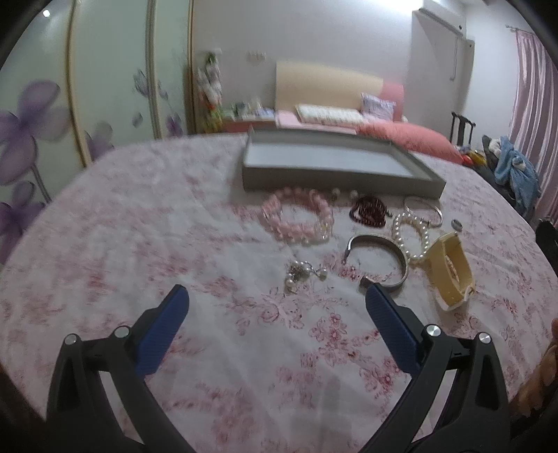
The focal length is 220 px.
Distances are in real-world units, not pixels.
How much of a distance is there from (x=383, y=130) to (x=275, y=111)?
3.963 ft

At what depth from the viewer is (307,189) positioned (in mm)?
270

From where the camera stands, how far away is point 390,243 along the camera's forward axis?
0.199 metres

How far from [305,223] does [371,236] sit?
0.231ft

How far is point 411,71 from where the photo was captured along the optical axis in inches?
65.38

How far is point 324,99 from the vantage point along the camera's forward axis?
6.220ft

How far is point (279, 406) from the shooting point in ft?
0.304

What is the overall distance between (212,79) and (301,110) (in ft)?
2.997

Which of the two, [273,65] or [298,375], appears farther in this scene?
[273,65]

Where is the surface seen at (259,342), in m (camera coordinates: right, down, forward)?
(-0.013, 0.075, 0.126)

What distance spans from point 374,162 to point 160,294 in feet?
1.326

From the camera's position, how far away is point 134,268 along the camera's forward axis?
0.161 metres

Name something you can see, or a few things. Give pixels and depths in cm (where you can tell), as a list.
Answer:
- pearl strand [412, 237]
- grey tray [342, 181]: 26.4 cm
- silver cuff [379, 258]: 18.9 cm
- small pearl charm [303, 274]: 17.3 cm
- cream watch [450, 275]: 13.8 cm
- pink bead bracelet [298, 217]

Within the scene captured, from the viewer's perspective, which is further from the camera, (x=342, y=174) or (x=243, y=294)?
(x=342, y=174)

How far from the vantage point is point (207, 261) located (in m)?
0.177

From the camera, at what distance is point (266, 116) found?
180.6 centimetres

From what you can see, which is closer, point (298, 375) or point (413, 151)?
point (298, 375)

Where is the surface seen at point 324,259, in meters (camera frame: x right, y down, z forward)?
(0.041, 0.028, 0.185)
